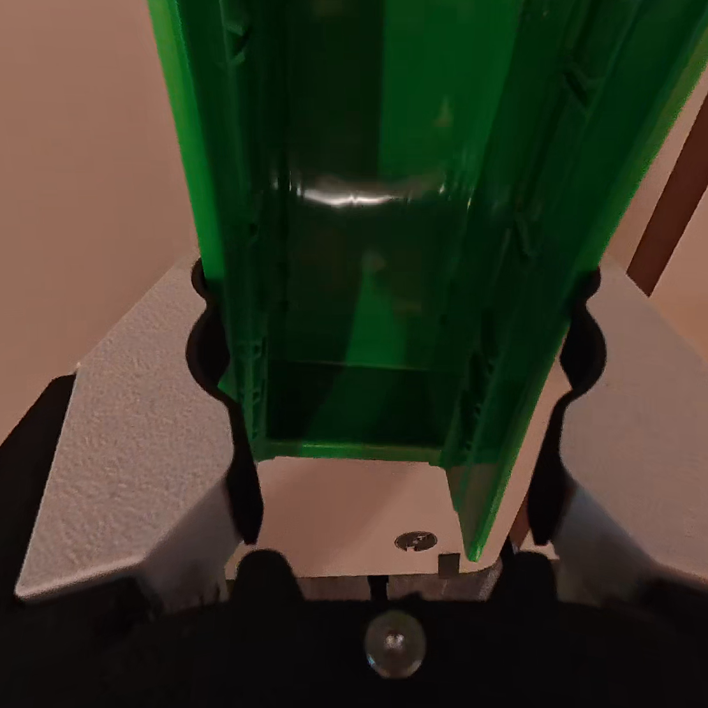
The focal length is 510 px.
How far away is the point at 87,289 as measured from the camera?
253 millimetres

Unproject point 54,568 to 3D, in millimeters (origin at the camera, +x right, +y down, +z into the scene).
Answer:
(-34, 24, 67)

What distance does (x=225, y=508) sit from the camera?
0.07m

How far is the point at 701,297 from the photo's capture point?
257 mm

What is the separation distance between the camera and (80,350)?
0.28 metres

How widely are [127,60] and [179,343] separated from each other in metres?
0.14

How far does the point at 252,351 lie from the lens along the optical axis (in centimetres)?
16.6

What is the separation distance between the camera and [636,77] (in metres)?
0.09

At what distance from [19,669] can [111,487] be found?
0.068 feet

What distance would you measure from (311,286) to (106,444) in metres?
0.17

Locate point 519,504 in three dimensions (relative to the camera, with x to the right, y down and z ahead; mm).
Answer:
(132, 113, 411)

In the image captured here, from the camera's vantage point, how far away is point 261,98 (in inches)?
5.31

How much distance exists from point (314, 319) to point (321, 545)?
0.26 metres

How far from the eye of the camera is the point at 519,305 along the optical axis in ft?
0.50

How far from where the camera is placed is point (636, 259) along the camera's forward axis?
0.787 feet

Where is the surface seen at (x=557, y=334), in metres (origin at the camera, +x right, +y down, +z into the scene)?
(0.053, -0.006, 0.129)
